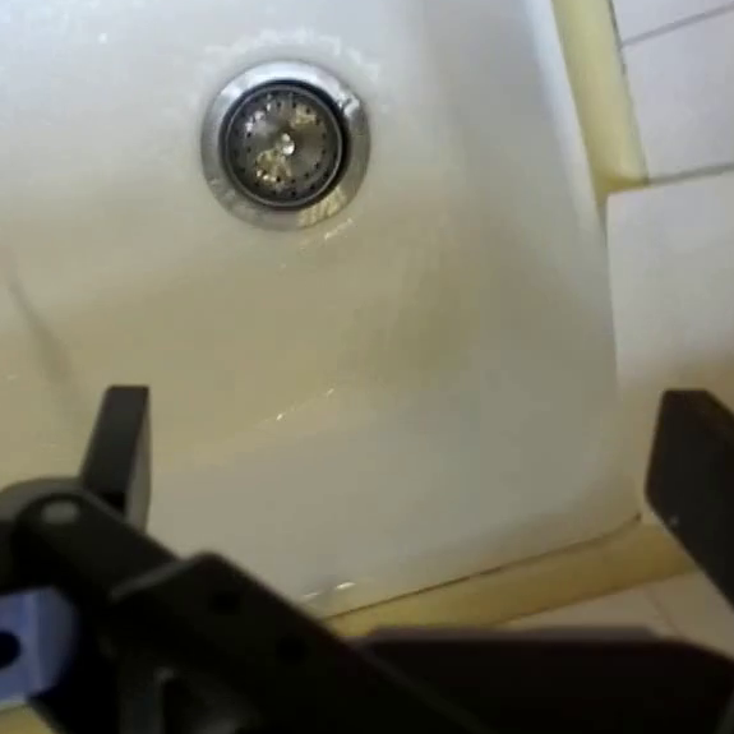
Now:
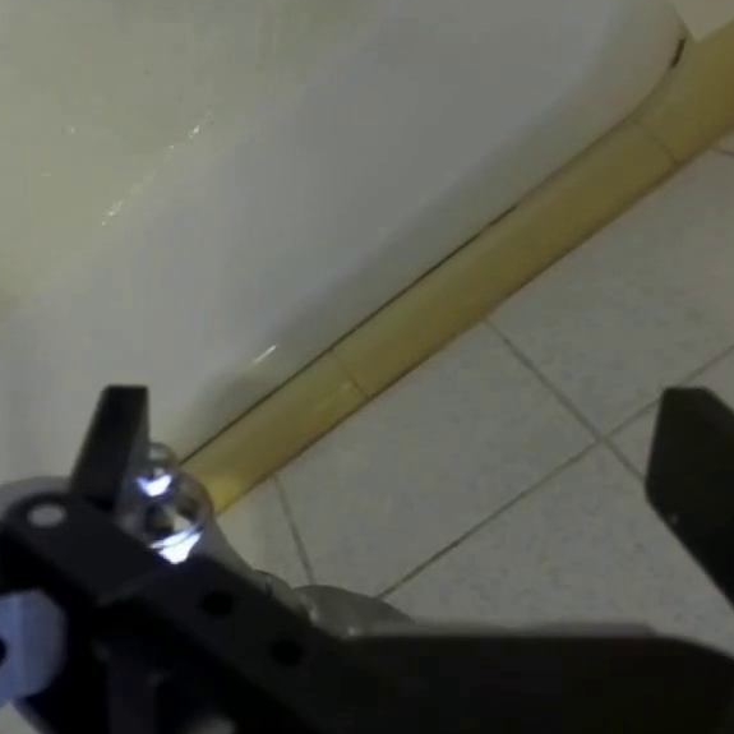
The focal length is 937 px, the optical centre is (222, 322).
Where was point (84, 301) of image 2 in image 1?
[178, 491]
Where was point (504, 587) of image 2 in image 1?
out of view
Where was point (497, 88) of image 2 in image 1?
[518, 478]
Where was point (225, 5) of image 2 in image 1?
[355, 331]
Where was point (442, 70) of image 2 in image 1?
[488, 442]
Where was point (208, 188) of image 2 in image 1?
[297, 447]
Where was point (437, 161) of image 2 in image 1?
[460, 511]
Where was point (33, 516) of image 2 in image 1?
on the gripper
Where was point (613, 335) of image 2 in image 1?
hidden
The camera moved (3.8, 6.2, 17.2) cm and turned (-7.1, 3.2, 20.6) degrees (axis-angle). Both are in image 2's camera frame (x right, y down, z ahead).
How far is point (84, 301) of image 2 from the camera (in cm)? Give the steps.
Same point in image 1: (178, 491)
Lens distortion: small
Without the rotation = (178, 491) rotated by (7.1, -3.2, -20.6) degrees = (169, 390)
Parallax in y = 390 − 301 = 89 px
Pixels from centre = 390 − 322 = 68 px
Depth = (focal length × move down − pixels from centre × move ahead) / parallax = (937 × 6.2 − 68 × 17.2) / 89 = (5809.4 − 1169.6) / 89 = 4639.8 / 89 = 52.1 cm
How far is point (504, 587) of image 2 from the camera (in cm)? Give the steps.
Same point in image 1: out of view, so can't triangulate
Depth by eye ≈ 28.3 cm
